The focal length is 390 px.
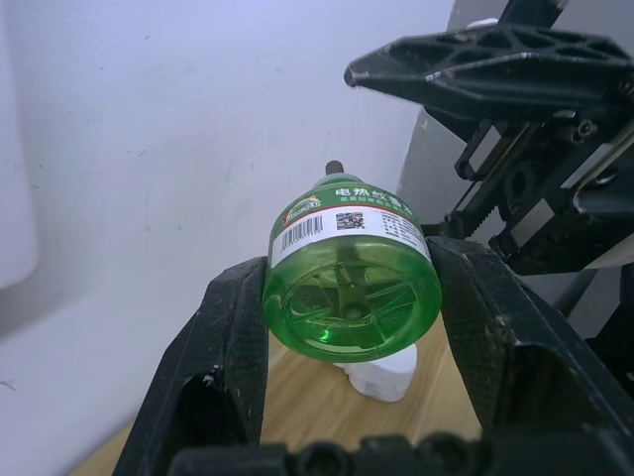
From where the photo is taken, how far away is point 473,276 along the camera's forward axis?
0.077 m

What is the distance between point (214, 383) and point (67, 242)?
0.186 metres

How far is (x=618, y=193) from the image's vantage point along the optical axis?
0.106 m

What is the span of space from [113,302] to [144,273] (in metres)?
0.027

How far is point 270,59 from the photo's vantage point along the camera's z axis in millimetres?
293

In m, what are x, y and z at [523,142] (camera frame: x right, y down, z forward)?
(0.069, -0.031, 0.130)

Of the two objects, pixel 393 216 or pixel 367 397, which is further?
pixel 367 397

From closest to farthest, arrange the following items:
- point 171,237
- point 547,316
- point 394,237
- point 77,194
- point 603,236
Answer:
point 547,316, point 394,237, point 603,236, point 77,194, point 171,237

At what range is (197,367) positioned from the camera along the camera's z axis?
6.2 cm

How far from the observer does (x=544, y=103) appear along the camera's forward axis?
8.8 centimetres

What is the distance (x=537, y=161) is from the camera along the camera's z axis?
12.6cm

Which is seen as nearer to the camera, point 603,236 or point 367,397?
point 603,236

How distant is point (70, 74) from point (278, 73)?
0.553 ft

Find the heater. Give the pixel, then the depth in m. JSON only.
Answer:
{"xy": [381, 379], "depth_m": 0.330}

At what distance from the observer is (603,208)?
0.106 metres

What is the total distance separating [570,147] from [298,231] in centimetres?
8.1

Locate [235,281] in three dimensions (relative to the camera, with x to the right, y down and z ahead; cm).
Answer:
(-1.9, 1.0, 8.8)

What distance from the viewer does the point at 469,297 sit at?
7.6cm
